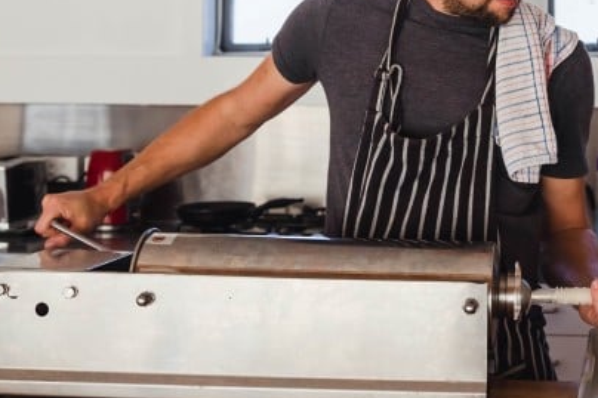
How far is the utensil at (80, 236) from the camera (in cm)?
155.9
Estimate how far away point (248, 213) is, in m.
3.195
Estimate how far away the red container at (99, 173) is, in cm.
326.8
